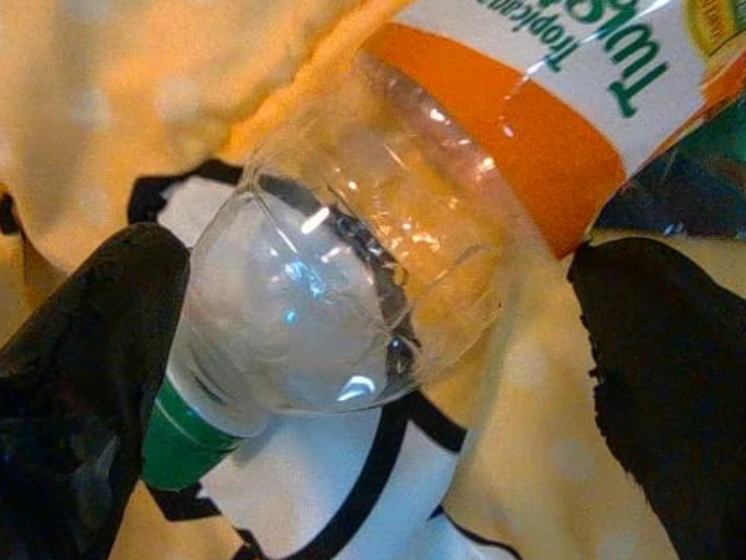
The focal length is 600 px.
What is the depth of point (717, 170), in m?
0.113
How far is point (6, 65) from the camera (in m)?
0.121
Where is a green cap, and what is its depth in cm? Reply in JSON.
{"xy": [185, 446], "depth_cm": 11.8}
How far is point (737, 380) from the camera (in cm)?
6.5
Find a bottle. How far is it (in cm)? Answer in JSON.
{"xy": [499, 110], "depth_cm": 8.7}
